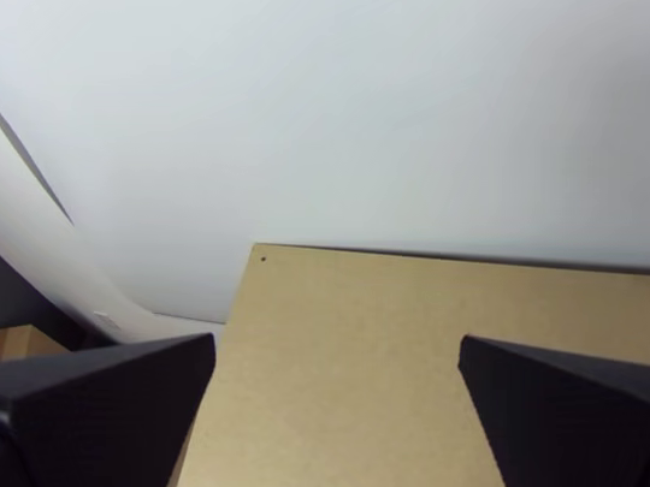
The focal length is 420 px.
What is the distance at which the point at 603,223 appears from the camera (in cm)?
46.7

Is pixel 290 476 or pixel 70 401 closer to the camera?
pixel 70 401

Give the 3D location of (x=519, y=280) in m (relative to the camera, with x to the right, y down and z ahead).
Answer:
(0.264, 0.052, 0.523)

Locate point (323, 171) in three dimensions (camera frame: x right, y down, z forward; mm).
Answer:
(-2, -87, 495)

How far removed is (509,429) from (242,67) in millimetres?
406

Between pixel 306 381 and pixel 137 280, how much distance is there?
0.551 m

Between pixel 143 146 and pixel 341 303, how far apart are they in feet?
1.111

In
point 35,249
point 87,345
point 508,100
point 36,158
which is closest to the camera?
point 508,100

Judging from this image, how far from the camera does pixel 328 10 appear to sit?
331 millimetres

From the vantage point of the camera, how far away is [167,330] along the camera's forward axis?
3.557ft

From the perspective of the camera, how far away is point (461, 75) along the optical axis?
14.04 inches

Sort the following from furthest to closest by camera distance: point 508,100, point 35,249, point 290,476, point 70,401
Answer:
point 35,249, point 290,476, point 508,100, point 70,401

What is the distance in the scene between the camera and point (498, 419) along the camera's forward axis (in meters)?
0.083

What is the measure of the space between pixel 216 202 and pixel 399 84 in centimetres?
31.8

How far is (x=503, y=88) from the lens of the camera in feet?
1.173

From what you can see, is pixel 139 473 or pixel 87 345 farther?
pixel 87 345

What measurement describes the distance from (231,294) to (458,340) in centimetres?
46.9

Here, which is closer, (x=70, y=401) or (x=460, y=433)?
(x=70, y=401)

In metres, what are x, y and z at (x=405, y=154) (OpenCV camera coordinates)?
(0.089, -0.099, 0.452)

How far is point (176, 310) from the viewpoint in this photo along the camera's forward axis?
0.956 meters

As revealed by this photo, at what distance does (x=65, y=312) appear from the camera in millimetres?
1253

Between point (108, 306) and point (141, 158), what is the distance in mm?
692

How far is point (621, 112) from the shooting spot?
336mm
